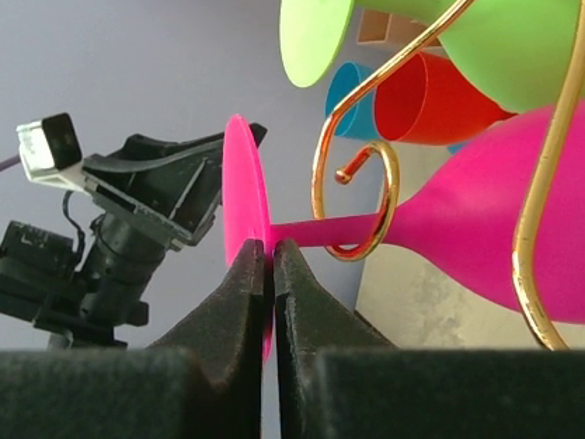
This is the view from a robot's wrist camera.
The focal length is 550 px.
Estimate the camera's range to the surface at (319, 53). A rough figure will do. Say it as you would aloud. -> two hundred four millimetres
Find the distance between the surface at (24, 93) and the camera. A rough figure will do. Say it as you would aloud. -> six hundred seventy-eight millimetres
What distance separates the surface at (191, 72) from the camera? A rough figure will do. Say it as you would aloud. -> seven hundred thirty-eight millimetres
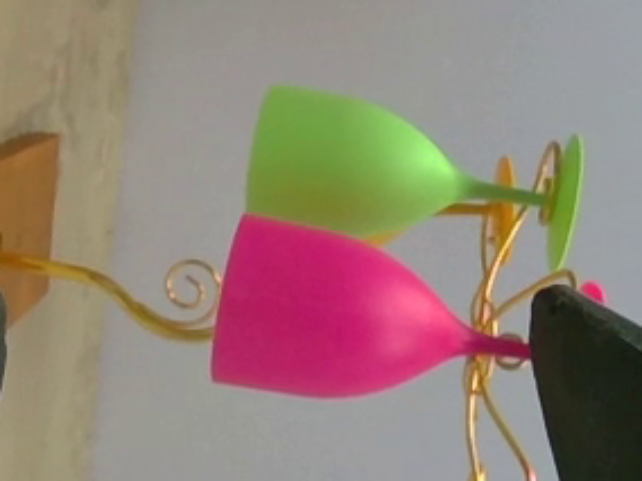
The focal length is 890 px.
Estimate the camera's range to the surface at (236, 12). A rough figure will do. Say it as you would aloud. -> eight hundred forty-one millimetres
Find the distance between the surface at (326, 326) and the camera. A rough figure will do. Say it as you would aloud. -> three hundred eighty-eight millimetres
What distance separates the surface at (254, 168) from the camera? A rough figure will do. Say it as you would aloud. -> four hundred sixty millimetres
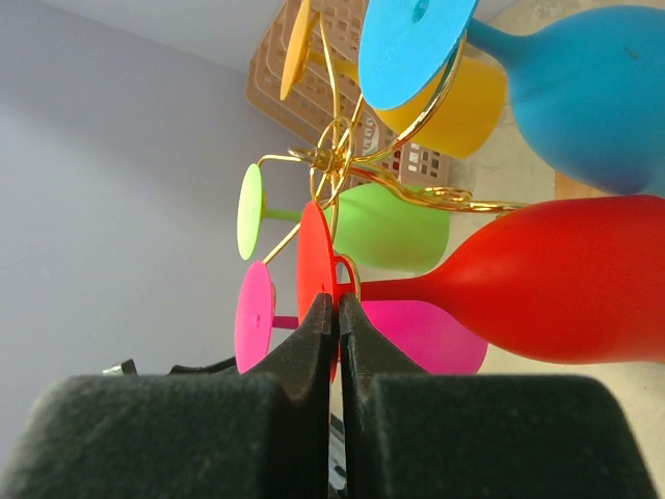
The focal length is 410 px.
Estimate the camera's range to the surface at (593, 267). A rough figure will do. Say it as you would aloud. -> one hundred fifty-five millimetres
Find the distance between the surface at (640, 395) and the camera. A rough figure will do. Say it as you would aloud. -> three hundred sixty-one millimetres
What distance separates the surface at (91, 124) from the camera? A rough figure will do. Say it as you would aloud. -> seven hundred fifty-two millimetres
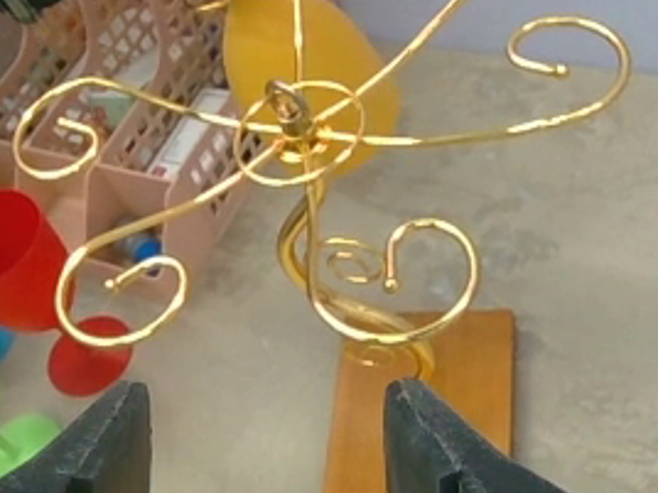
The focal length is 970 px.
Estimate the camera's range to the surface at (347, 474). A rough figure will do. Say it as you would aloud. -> six hundred twenty-seven millimetres
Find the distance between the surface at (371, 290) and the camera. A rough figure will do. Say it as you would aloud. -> seven hundred thirty-four millimetres
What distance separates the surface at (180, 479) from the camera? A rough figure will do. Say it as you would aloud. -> six hundred seventy-nine millimetres
